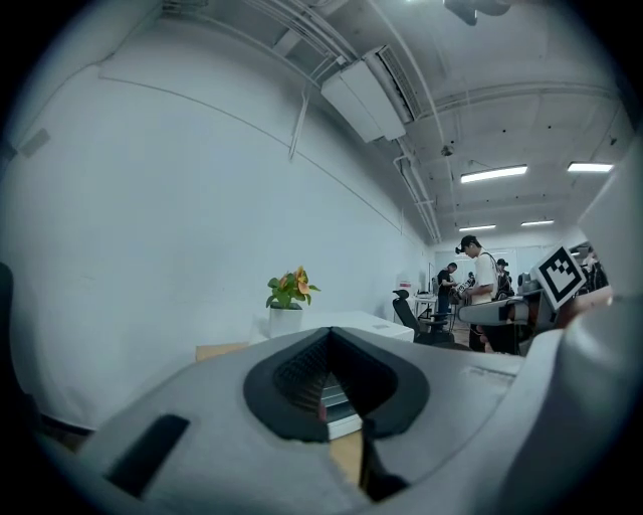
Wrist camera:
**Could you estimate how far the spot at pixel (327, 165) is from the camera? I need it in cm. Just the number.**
136.6

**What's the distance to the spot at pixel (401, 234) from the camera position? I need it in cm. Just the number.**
282.1

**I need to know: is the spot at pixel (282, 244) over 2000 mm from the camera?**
no

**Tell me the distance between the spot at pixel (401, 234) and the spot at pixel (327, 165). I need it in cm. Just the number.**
212.8

